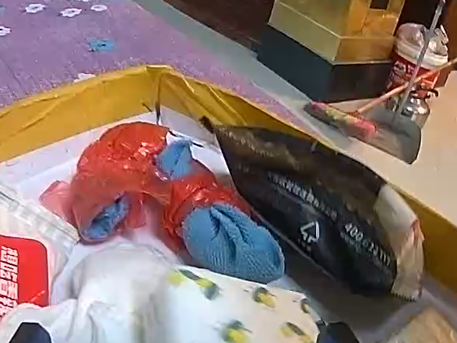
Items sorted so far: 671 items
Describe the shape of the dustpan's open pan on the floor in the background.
It is a flat, shallow scoop with a wide front edge.
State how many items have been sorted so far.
So far, 671 items have been sorted.
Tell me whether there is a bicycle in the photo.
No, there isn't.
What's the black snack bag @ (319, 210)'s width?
4.8 centimetres wide.
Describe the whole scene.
A shallow white container with a yellow rim holds a blue cloth item wrapped in red plastic, a black package with white printing, and some white fabric with a yellow and green pattern. Behind it are a purple surface with flower shapes, a gold and black block-like object, and a broom and dustpan on a light floor.
